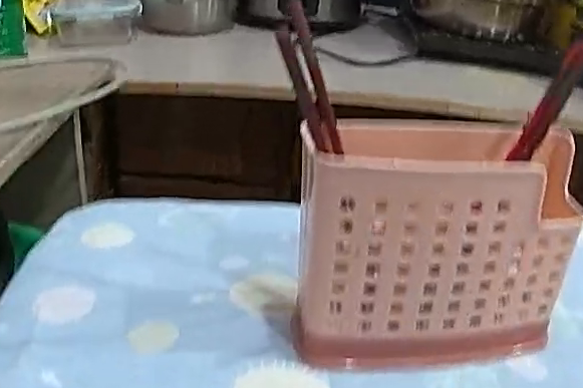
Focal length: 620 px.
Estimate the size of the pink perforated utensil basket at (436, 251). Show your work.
Real size ≈ 16.0 cm
Opposite edges: (437, 363), (445, 122)
Size in pixels = √((445 - 437)² + (363 - 122)²) = 241 px
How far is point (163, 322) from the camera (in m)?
0.431
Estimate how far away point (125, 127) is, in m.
0.951
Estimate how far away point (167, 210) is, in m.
0.576
